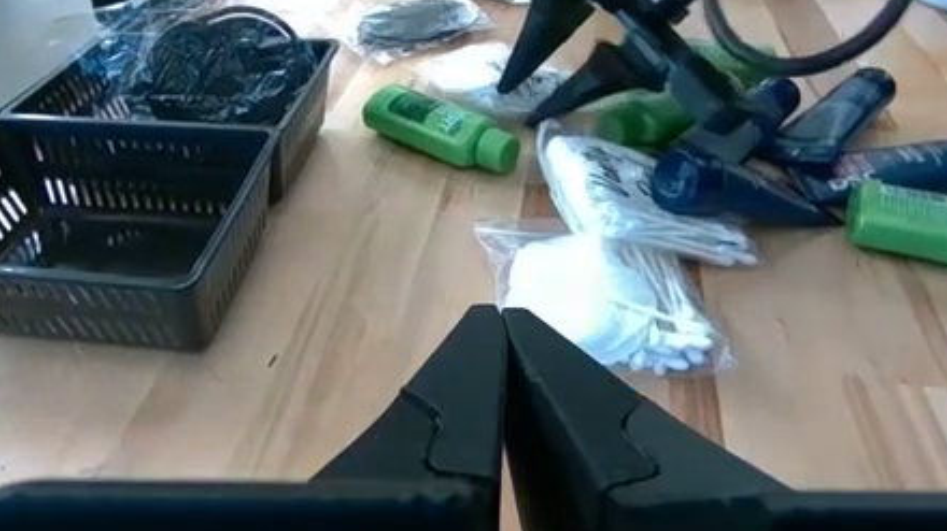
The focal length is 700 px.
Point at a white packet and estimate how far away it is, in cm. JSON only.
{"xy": [597, 173], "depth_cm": 34.0}
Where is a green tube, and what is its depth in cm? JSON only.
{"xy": [933, 226], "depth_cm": 32.4}
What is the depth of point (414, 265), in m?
0.347
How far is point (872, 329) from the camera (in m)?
0.303
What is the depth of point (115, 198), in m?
0.380
